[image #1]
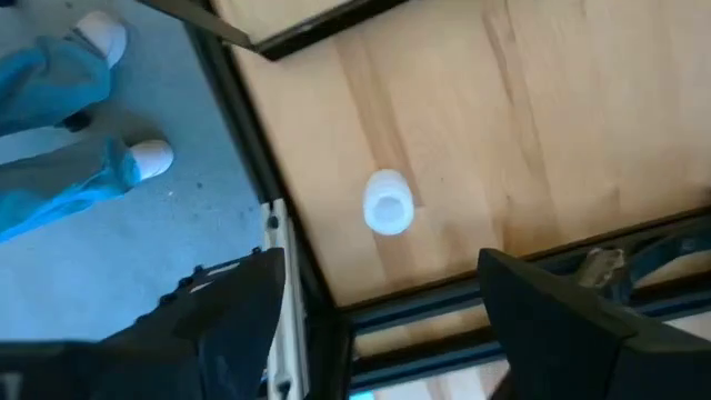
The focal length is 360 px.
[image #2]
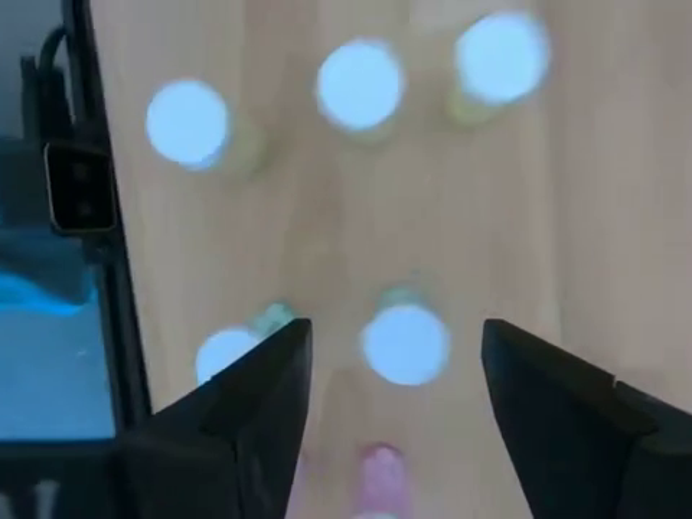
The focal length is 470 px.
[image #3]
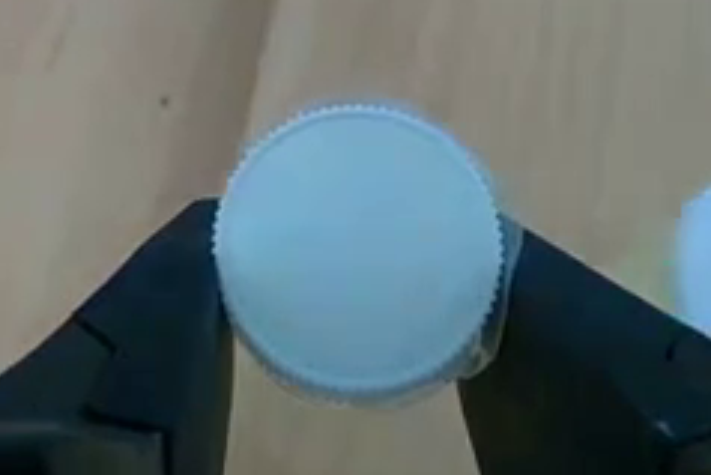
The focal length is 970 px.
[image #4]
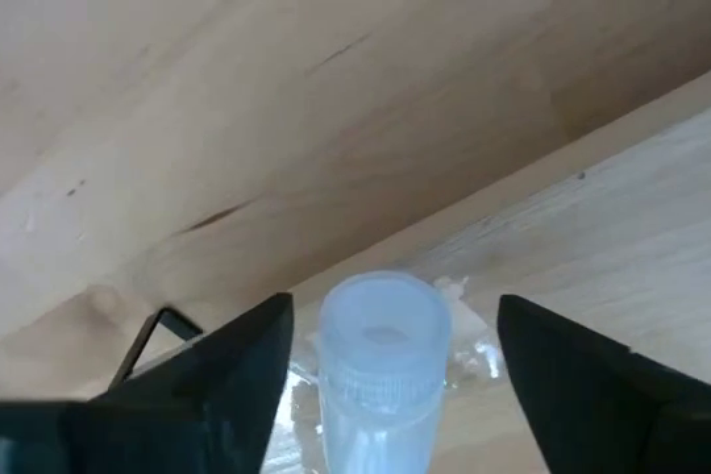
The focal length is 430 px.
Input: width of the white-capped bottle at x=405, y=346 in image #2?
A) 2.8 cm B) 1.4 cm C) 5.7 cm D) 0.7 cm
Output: A
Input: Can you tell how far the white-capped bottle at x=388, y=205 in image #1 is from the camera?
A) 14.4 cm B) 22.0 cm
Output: B
